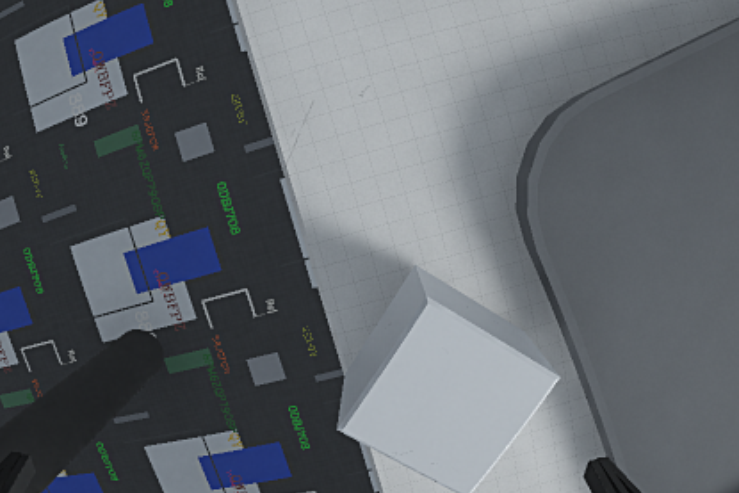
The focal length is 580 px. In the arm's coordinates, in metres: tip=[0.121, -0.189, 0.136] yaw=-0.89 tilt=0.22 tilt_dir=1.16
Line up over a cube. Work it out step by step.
Cube: at (442, 385)
Spot straight below the gripper: (342, 318)
Gap right in the picture ≈ 0.030 m
Gap up in the picture ≈ -0.005 m
Picture right, in the arm's axes = (cos(yaw), sin(yaw)) = (cos(-0.89), sin(-0.89)) = (0.629, -0.777)
Picture up, in the arm's axes = (-sin(yaw), cos(yaw)) = (0.777, 0.629)
Move = gap right · picture right + gap up · picture up = 0.030 · (0.629, -0.777) + (-0.005) · (0.777, 0.629) = (0.015, -0.026) m
Goal = tip + move = (0.121, -0.189) + (0.015, -0.026) = (0.136, -0.215) m
Distance to move = √(0.015² + (-0.026)²) = 0.030 m
Already lined up (within 0.02 m)? 0.030 ≥ 0.02, so no
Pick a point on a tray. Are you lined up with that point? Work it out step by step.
Tray: at (727, 264)
Spot straight below the gripper: (342, 318)
Gap right in the picture ≈ 0.150 m
Gap up in the picture ≈ 0.023 m
Picture right, in the arm's axes = (cos(yaw), sin(yaw)) = (cos(-0.89), sin(-0.89)) = (0.629, -0.777)
Picture up, in the arm's axes = (-sin(yaw), cos(yaw)) = (0.777, 0.629)
Move = gap right · picture right + gap up · picture up = 0.150 · (0.629, -0.777) + 0.023 · (0.777, 0.629) = (0.112, -0.102) m
Goal = tip + move = (0.121, -0.189) + (0.112, -0.102) = (0.233, -0.291) m
Distance to move = √(0.112² + (-0.102)²) = 0.151 m
Lined up (within 0.02 m)? 0.151 ≥ 0.02, so no
